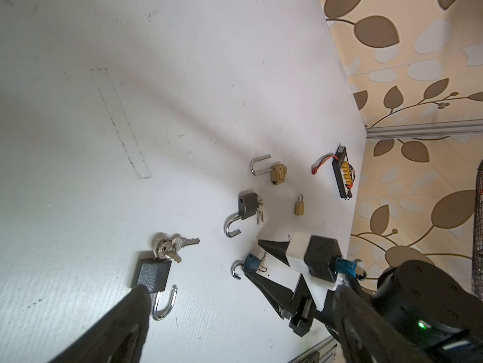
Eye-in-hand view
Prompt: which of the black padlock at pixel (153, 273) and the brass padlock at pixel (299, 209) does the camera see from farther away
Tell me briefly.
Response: The brass padlock, by depth.

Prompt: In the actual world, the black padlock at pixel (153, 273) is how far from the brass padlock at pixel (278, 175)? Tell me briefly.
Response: Close to 22.6cm.

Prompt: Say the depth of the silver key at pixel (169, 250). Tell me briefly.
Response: 20.9cm, roughly.

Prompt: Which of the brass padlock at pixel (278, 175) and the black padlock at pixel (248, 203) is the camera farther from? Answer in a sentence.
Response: The brass padlock is deeper.

